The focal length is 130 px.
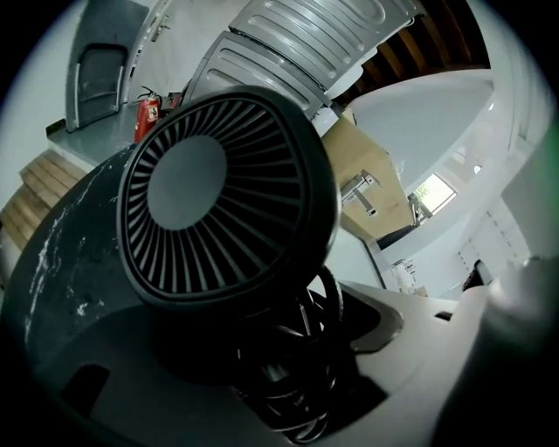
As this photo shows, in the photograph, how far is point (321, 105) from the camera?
43.0 centimetres

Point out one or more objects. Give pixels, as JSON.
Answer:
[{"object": "black hair dryer", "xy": [222, 196]}]

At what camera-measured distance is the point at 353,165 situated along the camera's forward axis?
456mm

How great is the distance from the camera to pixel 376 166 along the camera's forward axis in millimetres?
398

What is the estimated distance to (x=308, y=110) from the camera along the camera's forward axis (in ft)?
1.47

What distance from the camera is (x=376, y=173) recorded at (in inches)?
16.01

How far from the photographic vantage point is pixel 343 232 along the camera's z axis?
0.41m

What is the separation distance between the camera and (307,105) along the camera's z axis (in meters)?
0.43
